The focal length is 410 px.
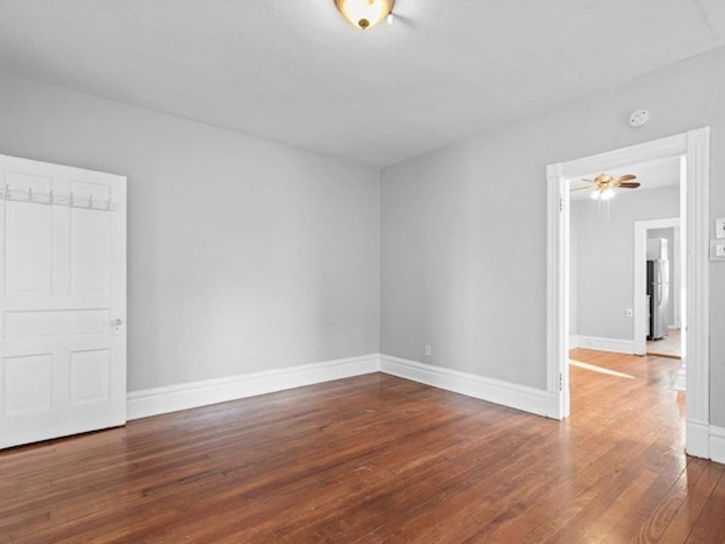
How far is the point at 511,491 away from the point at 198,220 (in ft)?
11.9

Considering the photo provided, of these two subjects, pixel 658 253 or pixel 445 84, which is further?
pixel 658 253

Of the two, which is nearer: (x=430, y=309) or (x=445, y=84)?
(x=445, y=84)

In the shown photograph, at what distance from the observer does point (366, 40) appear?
2722 mm

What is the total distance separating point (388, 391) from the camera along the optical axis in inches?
180

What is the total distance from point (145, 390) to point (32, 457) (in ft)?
3.12

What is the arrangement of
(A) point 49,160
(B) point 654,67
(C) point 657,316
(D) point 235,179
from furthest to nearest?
(C) point 657,316 → (D) point 235,179 → (A) point 49,160 → (B) point 654,67

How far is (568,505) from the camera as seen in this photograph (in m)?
2.18

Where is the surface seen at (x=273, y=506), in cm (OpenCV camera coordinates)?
(-49, 131, 226)

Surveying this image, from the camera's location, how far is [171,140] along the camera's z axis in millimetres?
4060

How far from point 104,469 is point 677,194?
809 centimetres

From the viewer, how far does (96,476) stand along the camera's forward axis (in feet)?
8.78

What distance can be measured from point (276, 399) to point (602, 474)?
303 centimetres

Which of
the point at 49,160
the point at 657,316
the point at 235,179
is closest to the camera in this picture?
the point at 49,160

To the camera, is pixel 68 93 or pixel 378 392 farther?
pixel 378 392

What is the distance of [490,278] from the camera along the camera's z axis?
13.7 ft

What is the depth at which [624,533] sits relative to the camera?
6.29 ft

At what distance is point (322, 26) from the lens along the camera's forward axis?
2595 millimetres

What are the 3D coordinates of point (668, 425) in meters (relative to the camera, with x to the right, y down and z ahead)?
(2.61, 1.31, 3.31)

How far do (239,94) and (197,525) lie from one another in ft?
10.5

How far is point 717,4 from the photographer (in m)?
2.28

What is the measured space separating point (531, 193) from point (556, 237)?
51cm

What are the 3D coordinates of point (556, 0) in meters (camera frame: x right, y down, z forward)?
(1.11, -1.54, 2.29)
